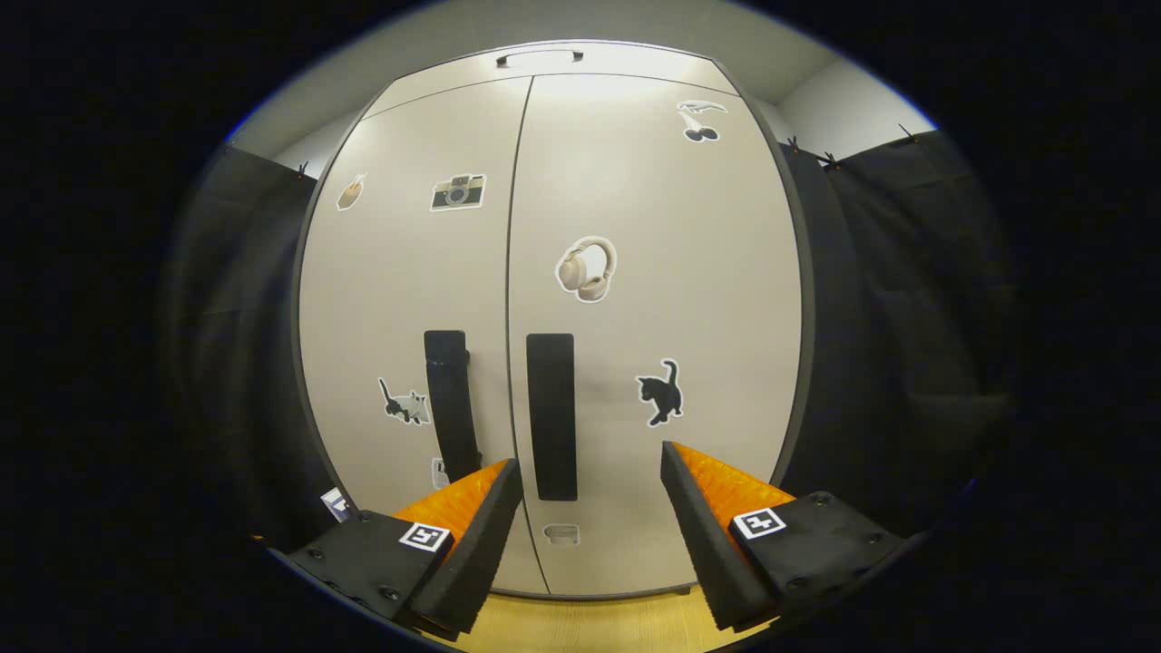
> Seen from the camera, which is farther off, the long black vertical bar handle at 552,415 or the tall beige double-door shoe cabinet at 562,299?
tall beige double-door shoe cabinet
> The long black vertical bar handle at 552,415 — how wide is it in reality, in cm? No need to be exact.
3
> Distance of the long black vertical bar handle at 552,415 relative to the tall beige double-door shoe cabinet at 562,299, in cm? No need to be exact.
10
